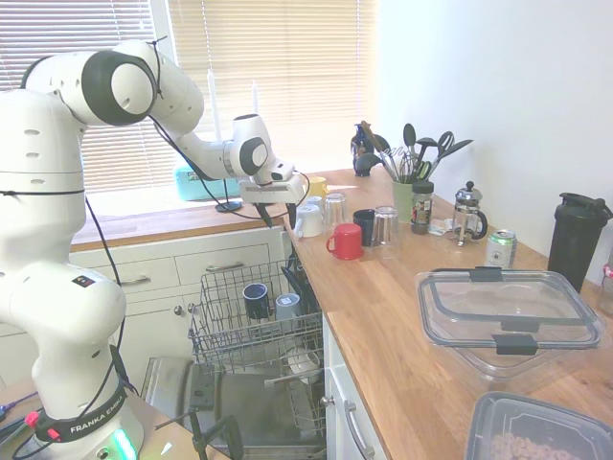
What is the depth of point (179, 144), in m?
0.847
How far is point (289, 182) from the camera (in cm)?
101.0
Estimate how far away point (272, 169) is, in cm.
101.0
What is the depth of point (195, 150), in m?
0.904
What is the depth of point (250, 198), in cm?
111.5
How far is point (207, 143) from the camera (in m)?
0.948
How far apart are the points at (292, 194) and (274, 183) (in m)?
0.058
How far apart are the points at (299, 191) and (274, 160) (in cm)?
10.7
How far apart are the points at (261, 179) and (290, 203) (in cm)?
11.2
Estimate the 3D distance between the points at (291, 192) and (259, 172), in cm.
10.2
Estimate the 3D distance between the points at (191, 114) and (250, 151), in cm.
20.3
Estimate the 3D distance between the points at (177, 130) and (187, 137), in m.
0.120
